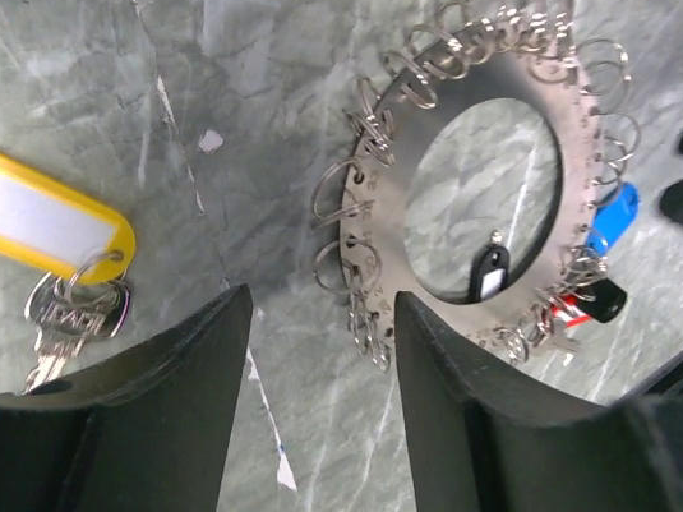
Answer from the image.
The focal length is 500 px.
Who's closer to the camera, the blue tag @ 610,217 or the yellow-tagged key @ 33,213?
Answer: the yellow-tagged key
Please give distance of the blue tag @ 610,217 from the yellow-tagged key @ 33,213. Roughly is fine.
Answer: 25 centimeters
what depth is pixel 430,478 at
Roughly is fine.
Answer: 9 centimeters
